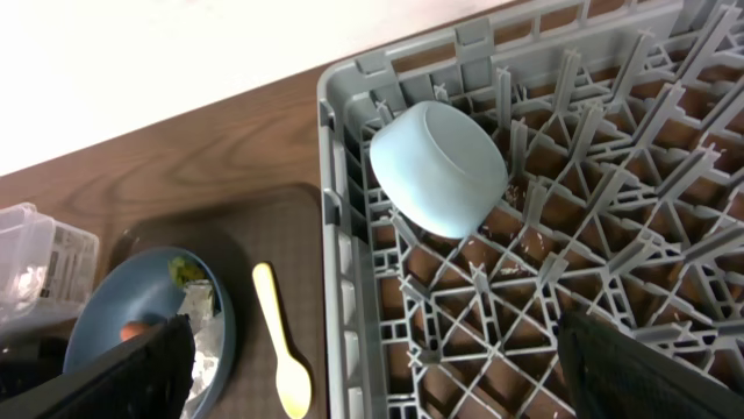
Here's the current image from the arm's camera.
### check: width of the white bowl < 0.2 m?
yes

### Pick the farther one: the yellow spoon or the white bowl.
yellow spoon

